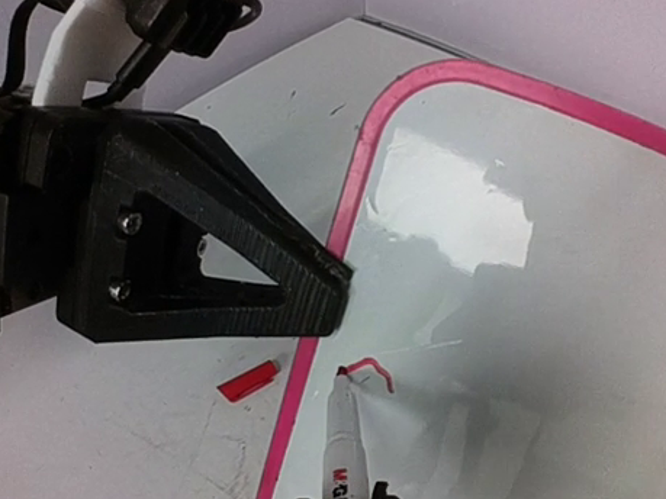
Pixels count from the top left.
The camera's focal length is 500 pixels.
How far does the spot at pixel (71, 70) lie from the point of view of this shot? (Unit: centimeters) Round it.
The camera is 13 centimeters from the spot at pixel (71, 70).
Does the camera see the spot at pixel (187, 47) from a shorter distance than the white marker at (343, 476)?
No.
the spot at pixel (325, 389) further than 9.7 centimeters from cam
Yes.
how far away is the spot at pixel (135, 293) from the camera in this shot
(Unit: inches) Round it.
That's 6 inches.
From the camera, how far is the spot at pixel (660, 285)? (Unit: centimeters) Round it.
11 centimeters, roughly.
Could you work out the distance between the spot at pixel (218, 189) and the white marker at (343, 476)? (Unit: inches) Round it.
Around 3 inches.
